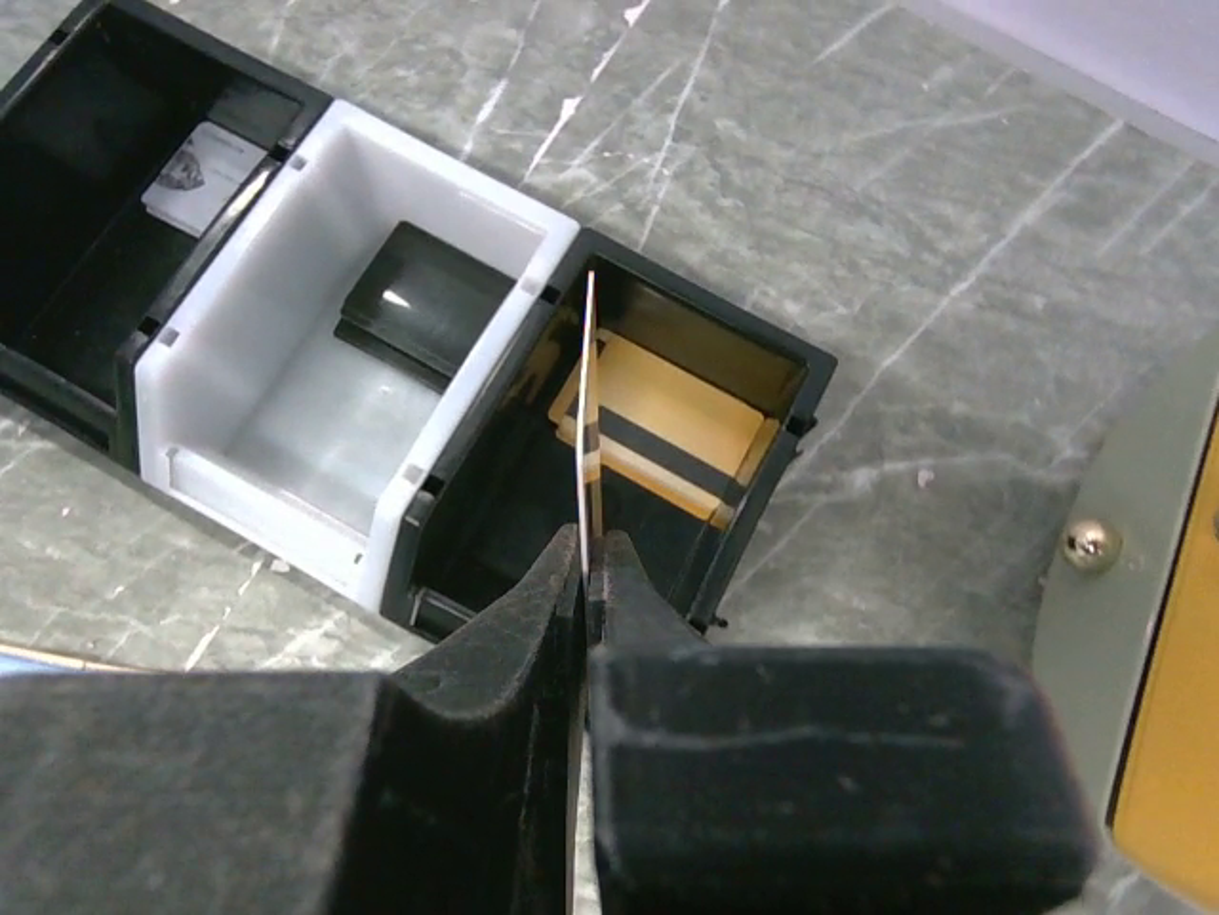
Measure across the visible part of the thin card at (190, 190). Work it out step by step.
Real size ~ 5.6 cm
Edges: (166, 221), (234, 136)
Apparent size = sqrt((234 - 166)**2 + (221 - 136)**2) = 109 px
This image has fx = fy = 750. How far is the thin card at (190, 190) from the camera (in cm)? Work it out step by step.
Depth = focal length * real size / apparent size = 750 * 5.6 / 109 = 38.5 cm
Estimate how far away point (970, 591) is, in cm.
36.4
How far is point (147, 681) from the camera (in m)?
0.033
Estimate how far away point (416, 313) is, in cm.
36.6
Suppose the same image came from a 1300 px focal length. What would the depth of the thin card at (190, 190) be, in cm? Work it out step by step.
Depth = focal length * real size / apparent size = 1300 * 5.6 / 109 = 66.8 cm
